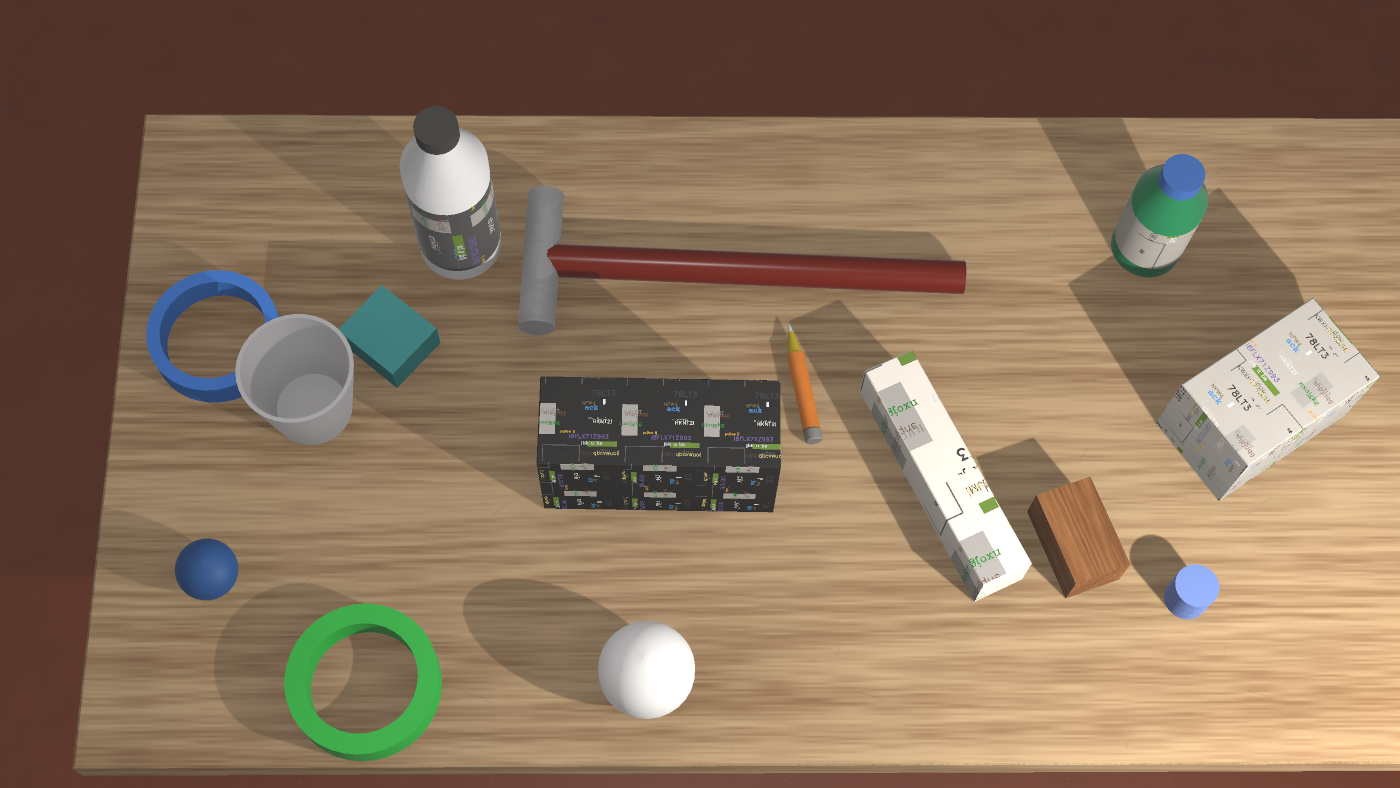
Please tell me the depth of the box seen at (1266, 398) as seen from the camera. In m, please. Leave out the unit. 1.35
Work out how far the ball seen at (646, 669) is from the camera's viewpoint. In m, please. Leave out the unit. 1.29
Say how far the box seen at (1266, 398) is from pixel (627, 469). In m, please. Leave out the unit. 0.45
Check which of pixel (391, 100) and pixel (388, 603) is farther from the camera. pixel (391, 100)
